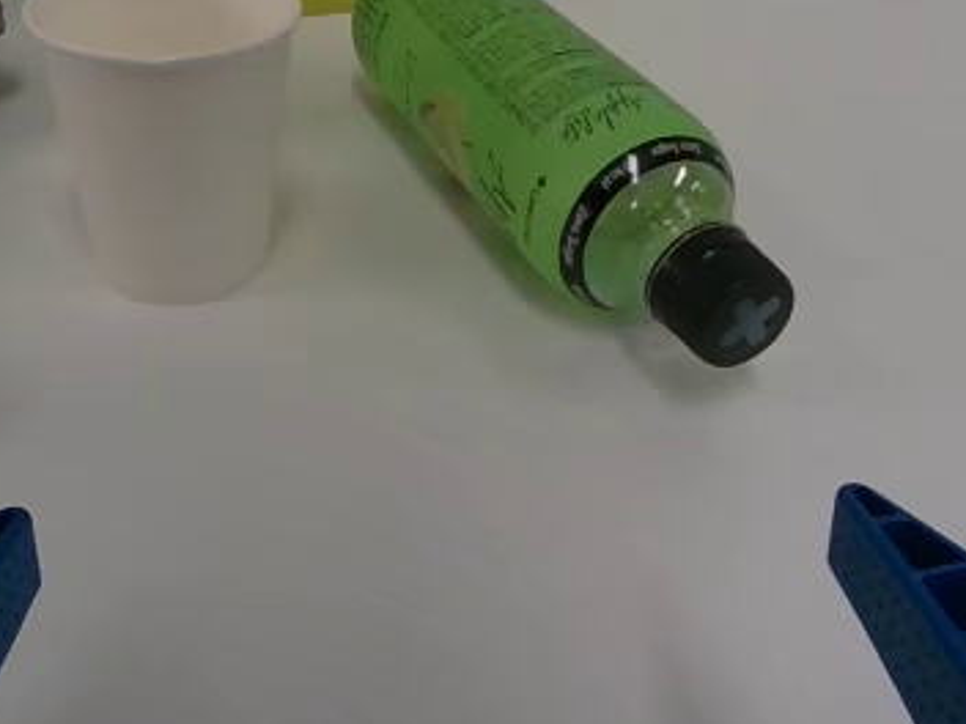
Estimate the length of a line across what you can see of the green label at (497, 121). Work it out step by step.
Real size ≈ 6.0 cm
Opposite edges: (448, 166), (589, 39)
Size in the image = √((589 − 448)² + (166 − 39)²) = 190 px
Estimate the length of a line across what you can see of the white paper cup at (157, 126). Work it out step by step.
Real size ≈ 5.8 cm
Opposite edges: (59, 113), (276, 143)
Size in the image = √((276 − 59)² + (143 − 113)²) = 219 px
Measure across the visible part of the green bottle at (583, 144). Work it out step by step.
Real size ≈ 5.8 cm
Opposite edges: (503, 225), (647, 82)
Size in the image = √((647 − 503)² + (225 − 82)²) = 203 px
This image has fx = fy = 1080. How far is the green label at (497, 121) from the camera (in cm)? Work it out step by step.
Depth = focal length × real size ÷ size in the image = 1080 × 6.0 ÷ 190 = 34.1 cm
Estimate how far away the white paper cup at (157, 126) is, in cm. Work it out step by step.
Depth = focal length × real size ÷ size in the image = 1080 × 5.8 ÷ 219 = 28.6 cm
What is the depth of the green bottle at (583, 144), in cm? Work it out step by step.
Depth = focal length × real size ÷ size in the image = 1080 × 5.8 ÷ 203 = 30.9 cm
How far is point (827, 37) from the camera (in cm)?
52.0
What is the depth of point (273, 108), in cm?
29.6
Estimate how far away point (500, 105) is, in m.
0.318
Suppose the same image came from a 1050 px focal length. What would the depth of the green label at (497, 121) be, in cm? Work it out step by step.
Depth = focal length × real size ÷ size in the image = 1050 × 6.0 ÷ 190 = 33.2 cm
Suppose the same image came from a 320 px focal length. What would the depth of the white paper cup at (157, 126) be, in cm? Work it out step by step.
Depth = focal length × real size ÷ size in the image = 320 × 5.8 ÷ 219 = 8.5 cm
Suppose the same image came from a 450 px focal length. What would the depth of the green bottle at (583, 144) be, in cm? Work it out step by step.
Depth = focal length × real size ÷ size in the image = 450 × 5.8 ÷ 203 = 12.9 cm
